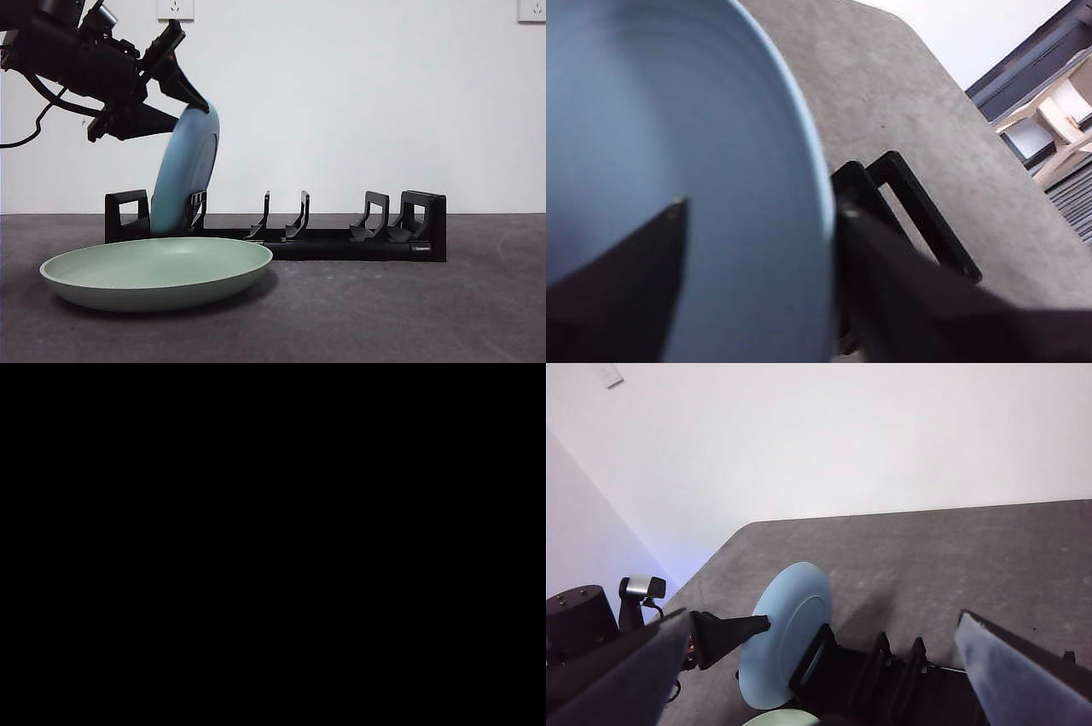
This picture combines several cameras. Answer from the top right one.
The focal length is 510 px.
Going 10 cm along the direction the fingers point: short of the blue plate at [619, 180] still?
No.
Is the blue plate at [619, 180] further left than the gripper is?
Yes.
